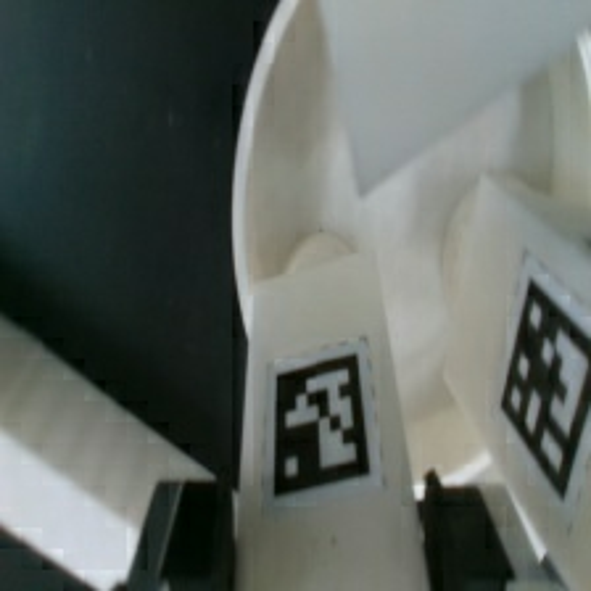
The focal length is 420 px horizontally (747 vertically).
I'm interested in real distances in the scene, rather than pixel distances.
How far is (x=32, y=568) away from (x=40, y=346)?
0.063m

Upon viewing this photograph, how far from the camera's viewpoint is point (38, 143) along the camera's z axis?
0.468 ft

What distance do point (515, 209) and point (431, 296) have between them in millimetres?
47

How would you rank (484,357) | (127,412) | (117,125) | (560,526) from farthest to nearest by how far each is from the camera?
1. (127,412)
2. (117,125)
3. (484,357)
4. (560,526)

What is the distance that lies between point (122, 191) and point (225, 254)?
37 mm

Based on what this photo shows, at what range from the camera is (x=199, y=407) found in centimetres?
16.5

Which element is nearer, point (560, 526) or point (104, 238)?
point (560, 526)

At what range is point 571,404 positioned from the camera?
0.279 ft

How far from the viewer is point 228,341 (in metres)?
0.158

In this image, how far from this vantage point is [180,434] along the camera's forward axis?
0.168m

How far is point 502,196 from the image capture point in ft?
0.343

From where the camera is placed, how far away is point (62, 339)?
0.521 feet

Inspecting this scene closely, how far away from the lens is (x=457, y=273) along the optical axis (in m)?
0.140

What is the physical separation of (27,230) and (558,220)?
0.165 metres

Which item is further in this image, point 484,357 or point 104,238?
point 104,238

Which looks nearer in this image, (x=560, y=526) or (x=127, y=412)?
(x=560, y=526)

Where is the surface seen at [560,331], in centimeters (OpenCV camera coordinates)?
(5.5, 0.5, 8.8)

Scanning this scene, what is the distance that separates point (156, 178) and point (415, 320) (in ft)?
0.311

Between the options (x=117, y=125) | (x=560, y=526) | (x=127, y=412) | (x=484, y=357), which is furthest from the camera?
(x=127, y=412)

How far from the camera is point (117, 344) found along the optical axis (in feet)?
0.522

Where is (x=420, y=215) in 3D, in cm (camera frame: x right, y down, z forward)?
(4.0, -1.4, 13.9)

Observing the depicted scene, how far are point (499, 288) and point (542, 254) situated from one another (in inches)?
0.53

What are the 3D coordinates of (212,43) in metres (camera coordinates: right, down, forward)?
(-0.028, -0.045, 0.135)
